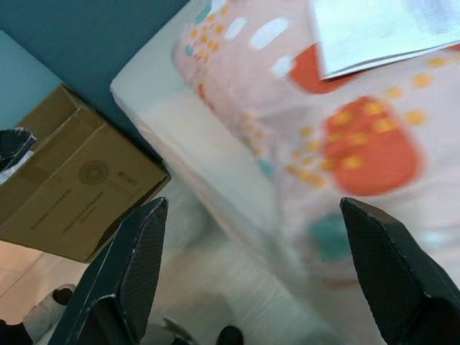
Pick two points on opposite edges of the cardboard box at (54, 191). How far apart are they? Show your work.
True size: about 43.1 cm
Edges: (8, 241), (114, 129)
Apparent size = sqrt((114 - 8)^2 + (241 - 129)^2) = 154 px
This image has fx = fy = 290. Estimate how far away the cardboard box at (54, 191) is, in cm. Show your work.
Distance from the camera = focal length * true size / apparent size = 290 * 43.1 / 154 = 81.2 cm
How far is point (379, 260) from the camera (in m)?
0.08
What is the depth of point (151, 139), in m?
0.67
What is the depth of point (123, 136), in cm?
87.1
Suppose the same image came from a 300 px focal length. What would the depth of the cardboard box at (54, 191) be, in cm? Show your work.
Distance from the camera = focal length * true size / apparent size = 300 * 43.1 / 154 = 84.0 cm
